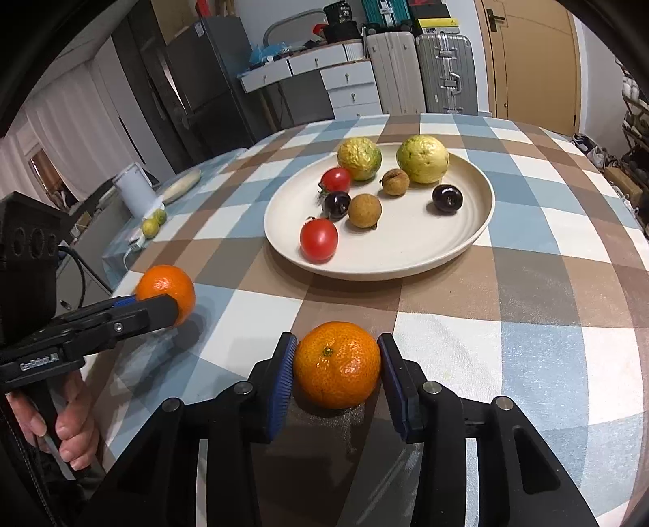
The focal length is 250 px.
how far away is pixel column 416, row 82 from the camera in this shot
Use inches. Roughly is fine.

45

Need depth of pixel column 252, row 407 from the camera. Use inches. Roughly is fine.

3

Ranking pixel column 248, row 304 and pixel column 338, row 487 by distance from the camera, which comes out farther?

pixel column 248, row 304

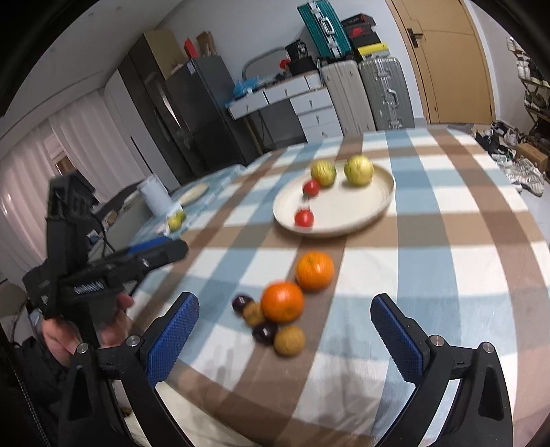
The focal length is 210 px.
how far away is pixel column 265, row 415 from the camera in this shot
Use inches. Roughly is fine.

5

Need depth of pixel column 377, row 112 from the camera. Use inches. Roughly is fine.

54

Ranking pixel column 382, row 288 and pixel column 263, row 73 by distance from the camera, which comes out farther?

pixel column 263, row 73

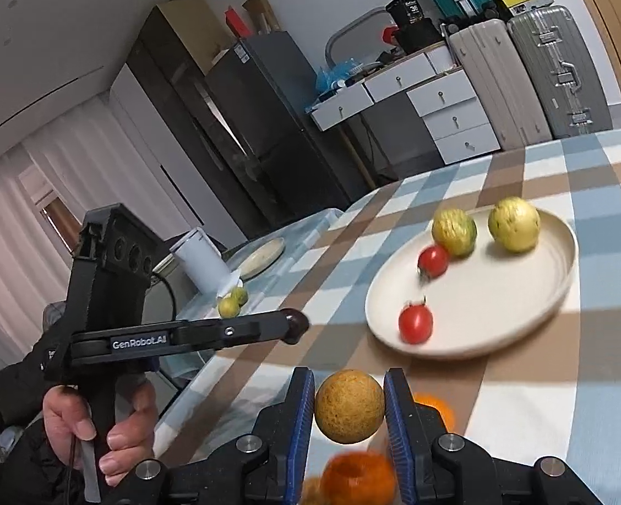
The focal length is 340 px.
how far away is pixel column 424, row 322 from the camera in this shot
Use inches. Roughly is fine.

10

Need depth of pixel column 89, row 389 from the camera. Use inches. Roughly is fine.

7

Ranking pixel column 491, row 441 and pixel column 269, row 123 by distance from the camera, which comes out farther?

pixel column 269, row 123

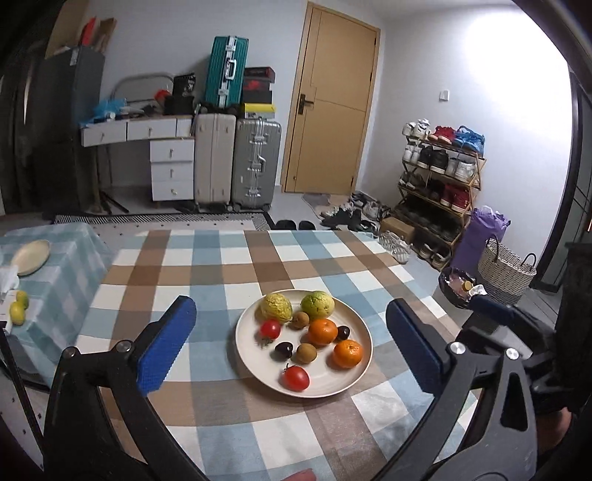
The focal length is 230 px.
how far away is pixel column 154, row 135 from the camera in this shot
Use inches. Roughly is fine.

53

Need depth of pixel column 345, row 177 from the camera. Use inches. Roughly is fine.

104

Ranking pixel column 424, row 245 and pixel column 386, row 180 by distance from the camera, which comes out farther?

pixel column 386, row 180

